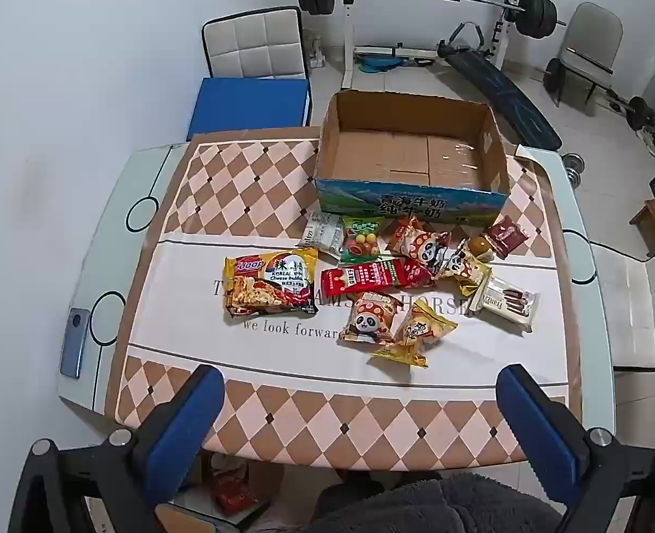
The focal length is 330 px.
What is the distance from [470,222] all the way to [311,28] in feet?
7.08

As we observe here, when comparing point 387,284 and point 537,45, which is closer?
point 387,284

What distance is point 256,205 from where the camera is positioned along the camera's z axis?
0.69 m

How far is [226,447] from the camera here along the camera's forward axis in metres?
0.49

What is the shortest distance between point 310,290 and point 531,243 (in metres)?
0.45

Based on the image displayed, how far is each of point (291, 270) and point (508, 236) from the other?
42.7 cm

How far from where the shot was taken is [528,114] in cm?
153.9

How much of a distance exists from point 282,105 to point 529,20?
1.51m

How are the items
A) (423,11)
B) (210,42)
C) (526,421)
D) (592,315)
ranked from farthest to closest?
(423,11), (210,42), (592,315), (526,421)

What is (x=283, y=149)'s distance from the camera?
29.90 inches

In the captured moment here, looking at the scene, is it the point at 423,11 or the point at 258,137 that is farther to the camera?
the point at 423,11

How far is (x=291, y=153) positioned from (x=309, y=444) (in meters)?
0.62

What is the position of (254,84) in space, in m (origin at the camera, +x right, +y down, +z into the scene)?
(-0.307, -0.719, 1.157)

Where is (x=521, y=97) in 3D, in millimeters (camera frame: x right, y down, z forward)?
(1166, -1052, 1577)

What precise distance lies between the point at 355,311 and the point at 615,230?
1726mm

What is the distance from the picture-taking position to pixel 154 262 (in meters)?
0.66

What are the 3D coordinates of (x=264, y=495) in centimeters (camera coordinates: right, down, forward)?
(-25.5, 83.8, 99.6)

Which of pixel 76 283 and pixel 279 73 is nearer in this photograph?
pixel 76 283

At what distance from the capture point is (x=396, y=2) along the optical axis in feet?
5.28

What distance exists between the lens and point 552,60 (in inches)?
64.51

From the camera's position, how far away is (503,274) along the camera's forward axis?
56.0 centimetres

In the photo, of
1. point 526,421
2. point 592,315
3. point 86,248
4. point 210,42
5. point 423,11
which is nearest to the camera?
point 526,421

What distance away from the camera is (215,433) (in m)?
0.50
